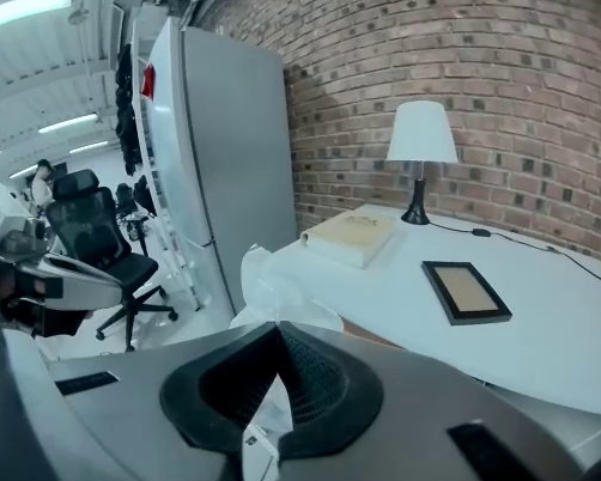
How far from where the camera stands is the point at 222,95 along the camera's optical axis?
0.511 metres

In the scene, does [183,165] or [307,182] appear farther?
[307,182]

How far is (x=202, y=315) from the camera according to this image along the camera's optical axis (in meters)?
1.141

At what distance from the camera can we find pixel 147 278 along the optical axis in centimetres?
87.7

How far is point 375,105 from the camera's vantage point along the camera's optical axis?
59.0 cm

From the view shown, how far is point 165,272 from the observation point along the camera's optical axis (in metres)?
1.575

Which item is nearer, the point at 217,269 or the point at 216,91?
the point at 216,91

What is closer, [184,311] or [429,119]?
[429,119]

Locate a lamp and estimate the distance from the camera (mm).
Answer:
(419, 140), 406 mm

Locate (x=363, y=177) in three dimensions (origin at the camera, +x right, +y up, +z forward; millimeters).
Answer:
(276, 271, 748)

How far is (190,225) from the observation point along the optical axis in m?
0.638

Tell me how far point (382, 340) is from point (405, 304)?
7.2 cm

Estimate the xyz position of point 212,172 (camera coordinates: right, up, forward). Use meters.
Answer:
(-0.313, 0.242, 0.580)

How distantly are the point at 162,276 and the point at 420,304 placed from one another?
2012 mm

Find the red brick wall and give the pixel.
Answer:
(479, 44)

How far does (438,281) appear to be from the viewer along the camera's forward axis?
27.3 centimetres

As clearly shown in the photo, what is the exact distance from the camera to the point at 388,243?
17.09 inches

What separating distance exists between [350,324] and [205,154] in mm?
648

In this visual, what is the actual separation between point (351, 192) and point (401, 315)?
2.178ft
